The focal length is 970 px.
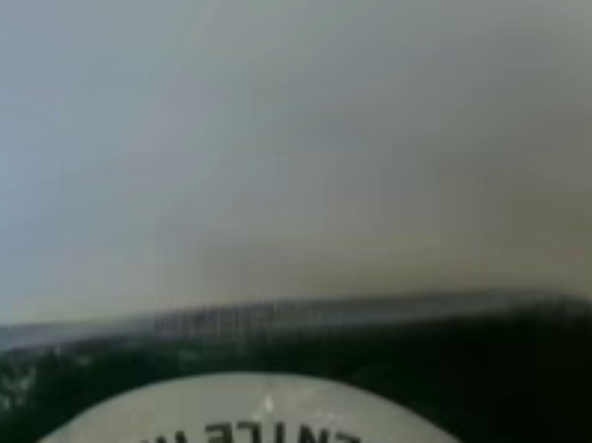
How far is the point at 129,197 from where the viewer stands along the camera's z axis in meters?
0.19

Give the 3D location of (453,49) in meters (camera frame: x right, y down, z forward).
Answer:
(0.026, -0.029, 0.167)

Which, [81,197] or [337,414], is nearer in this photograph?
[337,414]

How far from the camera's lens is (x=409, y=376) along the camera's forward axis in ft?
0.23

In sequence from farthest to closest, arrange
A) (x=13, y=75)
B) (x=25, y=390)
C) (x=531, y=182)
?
(x=531, y=182), (x=13, y=75), (x=25, y=390)

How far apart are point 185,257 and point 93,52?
5.1 centimetres

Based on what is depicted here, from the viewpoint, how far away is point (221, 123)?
175 millimetres

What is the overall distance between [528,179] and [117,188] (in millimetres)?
79

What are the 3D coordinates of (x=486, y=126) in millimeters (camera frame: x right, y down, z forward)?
(34, -17, 179)

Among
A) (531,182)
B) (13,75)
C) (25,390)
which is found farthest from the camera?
(531,182)

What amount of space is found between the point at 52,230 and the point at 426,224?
2.95 inches

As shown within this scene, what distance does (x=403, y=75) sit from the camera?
0.560ft

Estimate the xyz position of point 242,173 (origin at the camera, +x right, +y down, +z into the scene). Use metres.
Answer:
(-0.010, -0.009, 0.183)

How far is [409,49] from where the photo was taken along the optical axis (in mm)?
167

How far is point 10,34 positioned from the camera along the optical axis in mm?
160

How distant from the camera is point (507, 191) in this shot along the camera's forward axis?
0.19 metres

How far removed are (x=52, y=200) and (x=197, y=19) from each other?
1.96 inches

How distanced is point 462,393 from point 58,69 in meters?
0.11

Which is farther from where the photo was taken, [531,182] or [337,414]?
[531,182]

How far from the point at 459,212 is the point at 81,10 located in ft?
0.27

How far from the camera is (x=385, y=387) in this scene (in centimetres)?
7.1

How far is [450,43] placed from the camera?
0.546 feet
